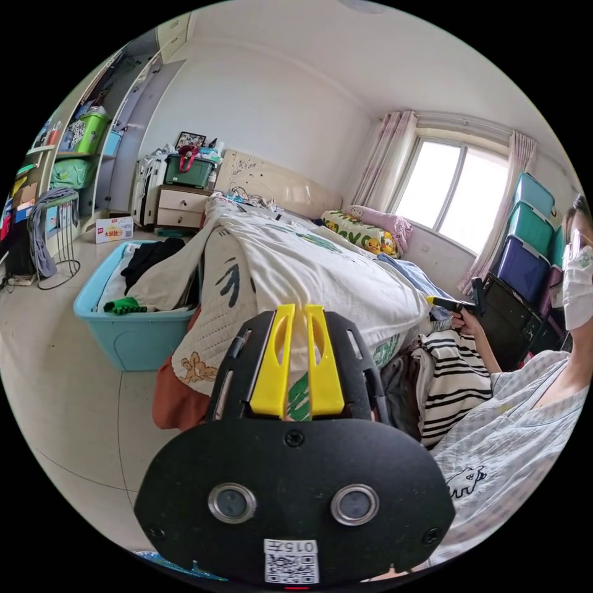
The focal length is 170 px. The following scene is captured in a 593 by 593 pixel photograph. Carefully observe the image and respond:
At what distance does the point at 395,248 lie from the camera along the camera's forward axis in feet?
7.724

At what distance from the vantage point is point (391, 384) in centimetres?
58.3

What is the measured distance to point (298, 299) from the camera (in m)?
0.256

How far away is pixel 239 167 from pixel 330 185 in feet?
6.683

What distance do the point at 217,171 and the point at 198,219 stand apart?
1.045 meters

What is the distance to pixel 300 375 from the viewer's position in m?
0.225

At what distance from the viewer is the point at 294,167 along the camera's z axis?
9.341ft

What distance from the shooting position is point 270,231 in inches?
20.99

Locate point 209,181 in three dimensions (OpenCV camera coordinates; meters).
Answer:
(-1.403, -1.894, 2.136)

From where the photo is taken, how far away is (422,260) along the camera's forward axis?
91.47 inches

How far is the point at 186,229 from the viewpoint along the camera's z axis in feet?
6.697

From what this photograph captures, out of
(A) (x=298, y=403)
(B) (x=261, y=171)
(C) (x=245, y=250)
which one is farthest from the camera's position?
(B) (x=261, y=171)

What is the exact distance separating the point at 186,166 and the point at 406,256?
147.17 inches

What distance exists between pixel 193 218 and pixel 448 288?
12.468ft

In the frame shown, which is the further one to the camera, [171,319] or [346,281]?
[171,319]

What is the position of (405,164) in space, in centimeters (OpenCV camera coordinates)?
(221.1, -281.1, 245.8)

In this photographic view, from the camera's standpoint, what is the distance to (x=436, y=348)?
487mm

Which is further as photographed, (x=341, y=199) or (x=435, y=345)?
(x=341, y=199)

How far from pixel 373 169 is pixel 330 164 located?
0.944m

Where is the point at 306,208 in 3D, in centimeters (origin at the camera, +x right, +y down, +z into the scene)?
(19.2, -200.2, 340.8)

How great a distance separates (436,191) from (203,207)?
391.1 cm

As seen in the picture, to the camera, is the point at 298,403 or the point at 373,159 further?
the point at 373,159

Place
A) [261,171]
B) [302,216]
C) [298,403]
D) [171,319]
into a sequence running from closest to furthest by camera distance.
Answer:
[298,403], [171,319], [261,171], [302,216]
